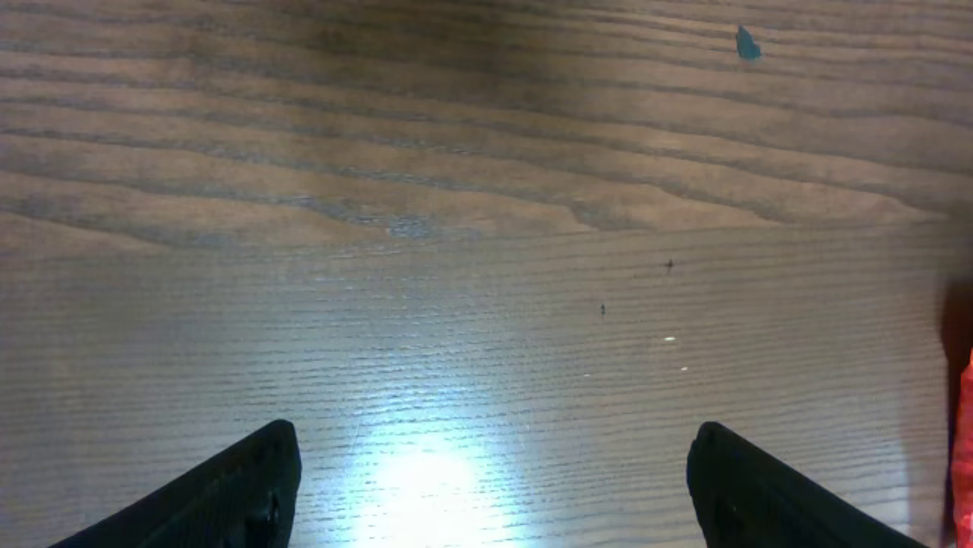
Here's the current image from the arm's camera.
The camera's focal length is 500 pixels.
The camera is 20.9 centimetres above the table.
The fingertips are 12.1 centimetres off the table.
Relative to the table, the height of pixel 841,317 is 0.0 centimetres.
